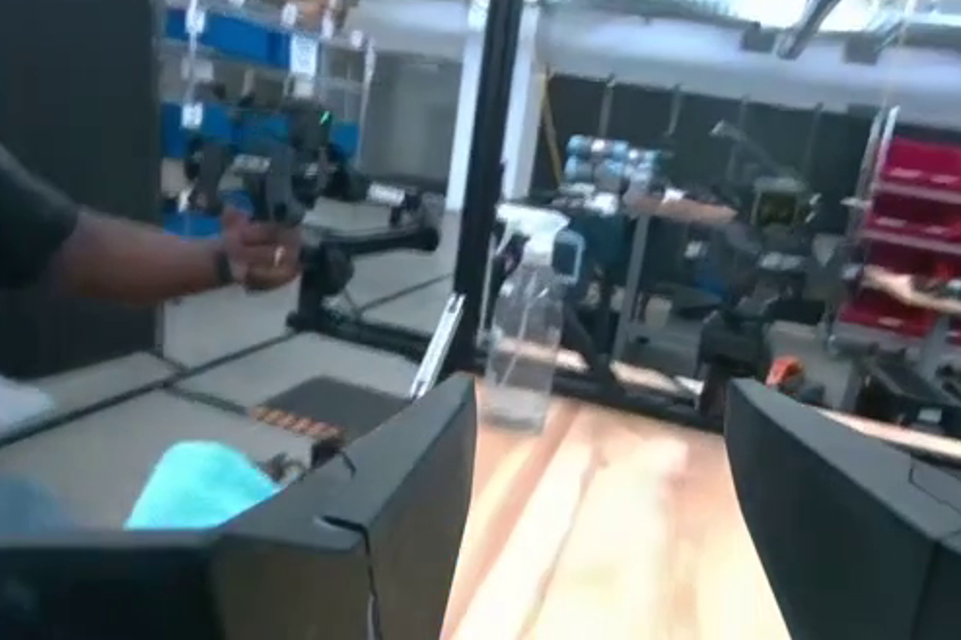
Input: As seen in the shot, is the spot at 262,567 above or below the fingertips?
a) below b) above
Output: a) below
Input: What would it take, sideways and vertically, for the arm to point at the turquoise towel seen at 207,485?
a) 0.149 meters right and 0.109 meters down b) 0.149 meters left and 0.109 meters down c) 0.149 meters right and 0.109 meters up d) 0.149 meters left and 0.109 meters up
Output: b) 0.149 meters left and 0.109 meters down
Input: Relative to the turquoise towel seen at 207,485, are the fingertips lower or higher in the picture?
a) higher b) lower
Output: a) higher
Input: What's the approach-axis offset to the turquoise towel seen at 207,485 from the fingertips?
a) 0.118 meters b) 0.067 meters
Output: a) 0.118 meters
